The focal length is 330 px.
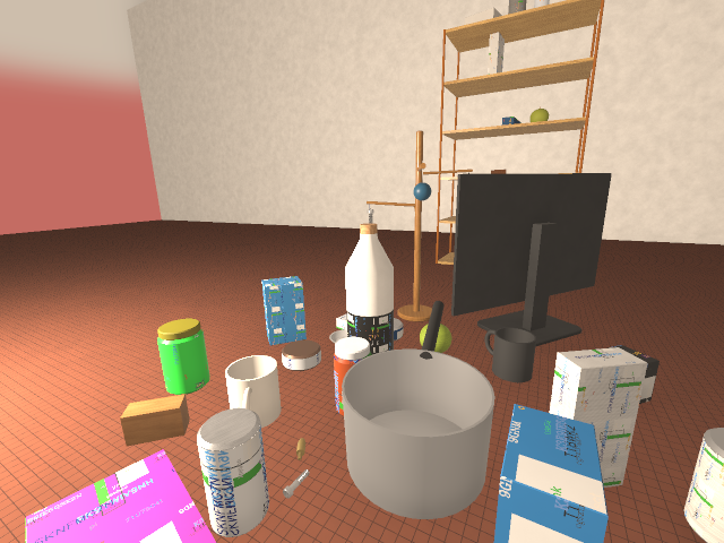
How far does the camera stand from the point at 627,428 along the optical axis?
403 mm

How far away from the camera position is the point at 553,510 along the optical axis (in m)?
0.22

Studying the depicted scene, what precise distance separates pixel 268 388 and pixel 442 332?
0.39 meters

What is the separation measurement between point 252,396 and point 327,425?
0.13m

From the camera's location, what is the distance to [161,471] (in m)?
0.45

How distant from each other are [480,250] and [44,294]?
5.204 feet

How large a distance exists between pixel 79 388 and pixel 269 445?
449mm

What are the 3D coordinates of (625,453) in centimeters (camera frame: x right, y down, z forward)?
(32.4, 22.4, 41.2)

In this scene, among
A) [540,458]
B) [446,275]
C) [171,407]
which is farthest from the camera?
[446,275]

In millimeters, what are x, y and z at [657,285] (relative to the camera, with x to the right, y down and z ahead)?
(1091, 52, 1233)

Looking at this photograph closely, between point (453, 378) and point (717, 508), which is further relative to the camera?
point (453, 378)

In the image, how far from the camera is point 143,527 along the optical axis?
37.3 centimetres

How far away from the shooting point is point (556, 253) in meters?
0.87

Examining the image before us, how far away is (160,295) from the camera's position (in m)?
1.24

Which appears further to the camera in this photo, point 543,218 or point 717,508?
point 543,218

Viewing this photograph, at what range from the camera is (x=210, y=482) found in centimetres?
35.3

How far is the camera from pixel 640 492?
41.5 centimetres
